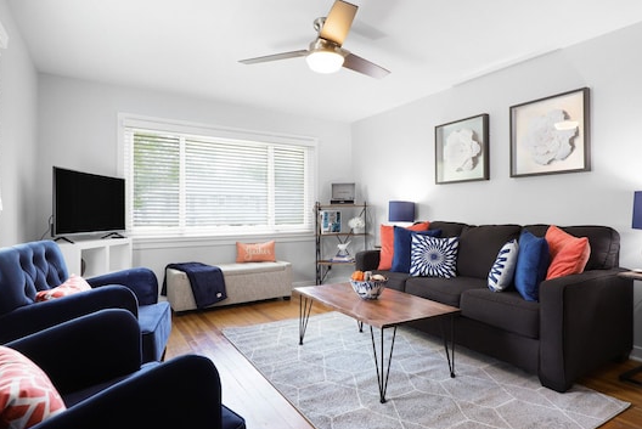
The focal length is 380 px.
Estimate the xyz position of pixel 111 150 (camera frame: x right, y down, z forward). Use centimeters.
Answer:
(-221, -68, 415)

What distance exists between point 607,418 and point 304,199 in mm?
4135

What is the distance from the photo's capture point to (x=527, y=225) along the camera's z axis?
3362 millimetres

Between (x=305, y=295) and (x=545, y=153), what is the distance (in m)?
2.36

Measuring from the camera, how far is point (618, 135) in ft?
9.15

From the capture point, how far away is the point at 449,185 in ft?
13.8

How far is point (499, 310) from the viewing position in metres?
2.47

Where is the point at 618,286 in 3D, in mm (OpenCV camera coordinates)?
(1953, 471, 2452)

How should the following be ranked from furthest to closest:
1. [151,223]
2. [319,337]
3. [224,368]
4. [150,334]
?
[151,223]
[319,337]
[224,368]
[150,334]

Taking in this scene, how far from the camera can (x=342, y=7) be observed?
2.14 m

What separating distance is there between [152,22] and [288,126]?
2.58 metres

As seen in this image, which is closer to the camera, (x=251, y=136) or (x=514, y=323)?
(x=514, y=323)

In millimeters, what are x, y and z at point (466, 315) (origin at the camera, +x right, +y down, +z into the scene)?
(1042, 723, 2704)

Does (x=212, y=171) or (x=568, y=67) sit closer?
(x=568, y=67)

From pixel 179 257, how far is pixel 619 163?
170 inches

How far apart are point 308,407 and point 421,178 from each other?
3.16 meters

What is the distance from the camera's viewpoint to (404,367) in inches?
101

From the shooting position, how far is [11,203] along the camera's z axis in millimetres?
2805

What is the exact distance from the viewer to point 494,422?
1.88m

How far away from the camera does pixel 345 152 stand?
18.8 ft

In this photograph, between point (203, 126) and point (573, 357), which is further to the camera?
point (203, 126)

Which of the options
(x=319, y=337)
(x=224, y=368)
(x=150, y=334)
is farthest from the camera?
(x=319, y=337)

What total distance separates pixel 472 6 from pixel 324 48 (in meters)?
1.02
